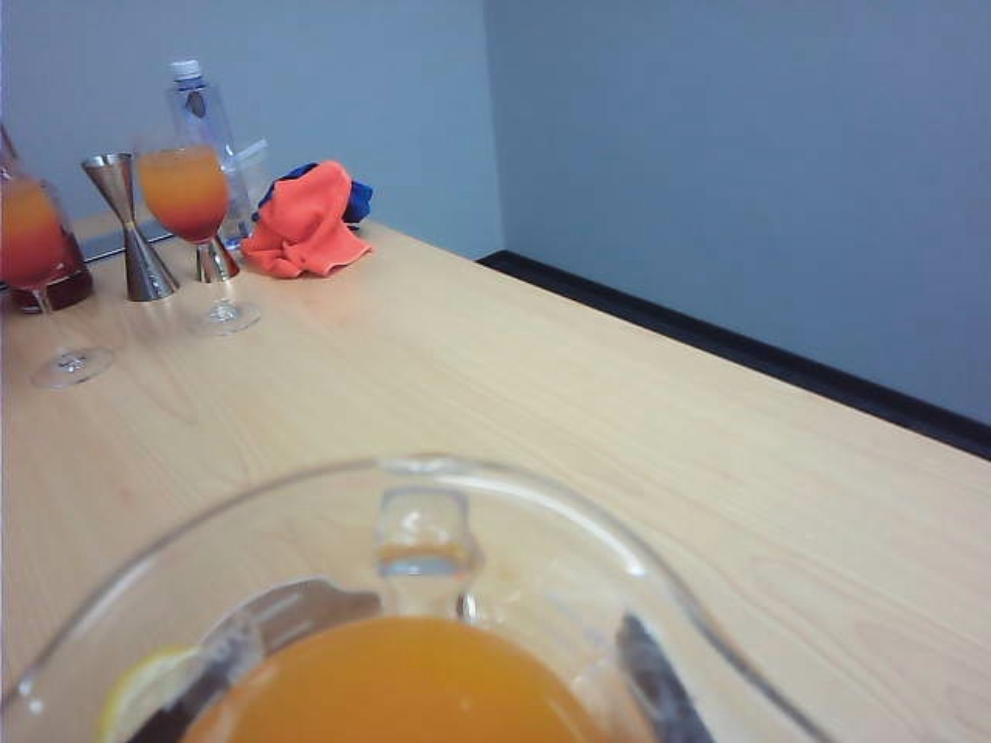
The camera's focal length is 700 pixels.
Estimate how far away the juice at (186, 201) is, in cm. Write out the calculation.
Actual size ≈ 8.9 cm
Endpoints: (176, 149), (195, 242)
Size in pixels = √((195 - 176)² + (242 - 149)²) = 95 px
Distance from the camera = focal length × actual size / size in pixels = 700 × 8.9 / 95 = 65.6 cm
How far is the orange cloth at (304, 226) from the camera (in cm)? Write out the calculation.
Actual size ≈ 13.6 cm
Endpoints: (243, 252), (343, 211)
Size in pixels = √((343 - 243)² + (252 - 211)²) = 108 px
Distance from the camera = focal length × actual size / size in pixels = 700 × 13.6 / 108 = 88.1 cm
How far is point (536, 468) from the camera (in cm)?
52.0
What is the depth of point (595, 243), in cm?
231.6
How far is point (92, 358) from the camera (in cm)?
72.3
